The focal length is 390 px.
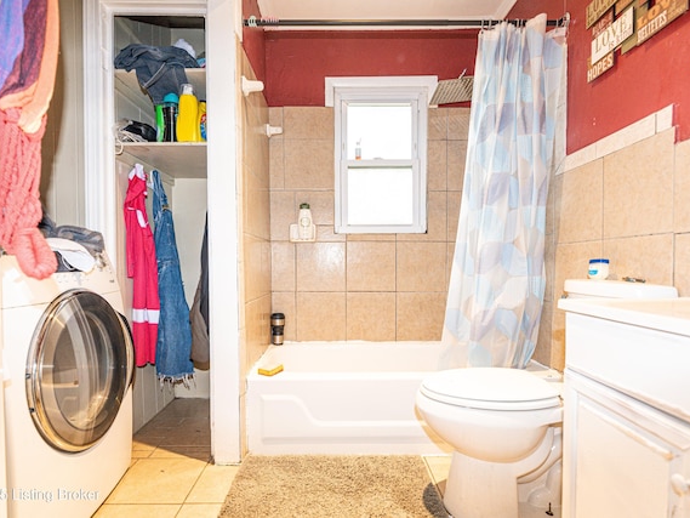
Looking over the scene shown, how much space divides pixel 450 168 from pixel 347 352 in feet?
4.47

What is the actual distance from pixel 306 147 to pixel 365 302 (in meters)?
1.08

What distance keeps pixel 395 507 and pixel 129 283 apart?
164 cm

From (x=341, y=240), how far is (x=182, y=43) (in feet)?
4.50

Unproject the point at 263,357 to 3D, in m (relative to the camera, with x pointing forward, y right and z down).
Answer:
(2.20, -0.45, 0.55)

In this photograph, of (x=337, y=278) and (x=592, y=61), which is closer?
(x=592, y=61)

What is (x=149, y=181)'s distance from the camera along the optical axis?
2.18 meters

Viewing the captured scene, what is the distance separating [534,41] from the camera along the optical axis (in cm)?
173

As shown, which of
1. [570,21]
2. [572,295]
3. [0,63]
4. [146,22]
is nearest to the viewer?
[0,63]

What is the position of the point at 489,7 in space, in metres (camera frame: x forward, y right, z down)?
(2.38, 0.88, -1.53)

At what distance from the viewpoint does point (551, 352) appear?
1823 millimetres

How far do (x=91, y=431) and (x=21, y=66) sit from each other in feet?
3.71

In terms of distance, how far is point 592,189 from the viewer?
1.57 m

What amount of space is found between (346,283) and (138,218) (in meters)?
1.24

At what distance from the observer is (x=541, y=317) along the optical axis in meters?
1.91

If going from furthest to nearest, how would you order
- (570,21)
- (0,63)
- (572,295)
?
(570,21), (572,295), (0,63)

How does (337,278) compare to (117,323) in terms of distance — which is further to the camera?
(337,278)

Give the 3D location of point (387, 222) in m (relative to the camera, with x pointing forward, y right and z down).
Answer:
(2.62, 0.28, -0.24)

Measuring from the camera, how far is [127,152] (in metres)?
2.00

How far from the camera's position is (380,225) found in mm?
2578

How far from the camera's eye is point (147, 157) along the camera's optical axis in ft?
6.90

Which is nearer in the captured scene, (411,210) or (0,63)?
(0,63)

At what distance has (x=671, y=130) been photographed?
118cm
